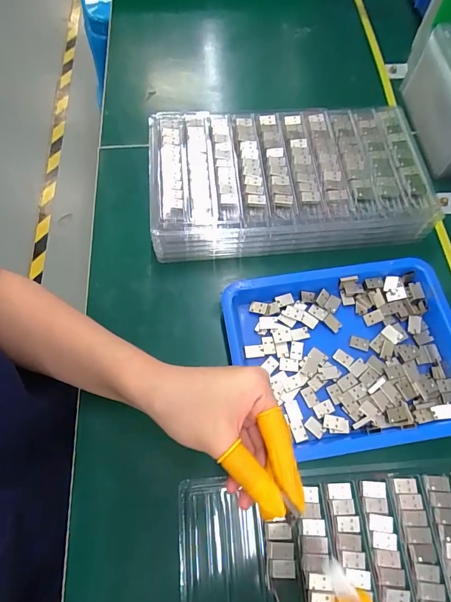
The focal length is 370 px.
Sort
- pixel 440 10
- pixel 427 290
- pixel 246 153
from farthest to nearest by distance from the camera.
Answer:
pixel 440 10 → pixel 246 153 → pixel 427 290

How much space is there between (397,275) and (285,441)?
0.234m

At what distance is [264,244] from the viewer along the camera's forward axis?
0.397m

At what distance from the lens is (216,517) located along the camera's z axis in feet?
0.961

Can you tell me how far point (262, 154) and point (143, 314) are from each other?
217mm

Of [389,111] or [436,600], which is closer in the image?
[436,600]

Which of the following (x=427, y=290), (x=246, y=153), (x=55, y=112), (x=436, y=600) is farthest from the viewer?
(x=55, y=112)

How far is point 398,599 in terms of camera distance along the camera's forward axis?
0.263 m

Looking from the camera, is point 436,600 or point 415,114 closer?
point 436,600

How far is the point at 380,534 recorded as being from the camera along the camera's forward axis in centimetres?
28.4

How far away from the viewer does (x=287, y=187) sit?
1.285 feet

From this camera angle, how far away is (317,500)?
29.5 cm

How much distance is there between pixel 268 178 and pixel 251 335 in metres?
0.167

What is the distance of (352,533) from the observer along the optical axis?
0.931 ft

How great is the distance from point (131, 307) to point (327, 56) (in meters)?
0.519

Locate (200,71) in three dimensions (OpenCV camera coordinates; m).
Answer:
(-0.036, -0.331, 0.560)

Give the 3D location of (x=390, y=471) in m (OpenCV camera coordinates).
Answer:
(0.143, 0.147, 0.306)

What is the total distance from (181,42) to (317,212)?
393 mm

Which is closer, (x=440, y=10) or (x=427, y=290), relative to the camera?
(x=427, y=290)

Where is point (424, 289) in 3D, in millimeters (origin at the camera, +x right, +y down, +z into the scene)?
(201, -10, 372)

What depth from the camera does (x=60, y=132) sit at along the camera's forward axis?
163.1cm

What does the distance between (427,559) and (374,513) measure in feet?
0.162

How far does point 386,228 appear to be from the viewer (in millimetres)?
398
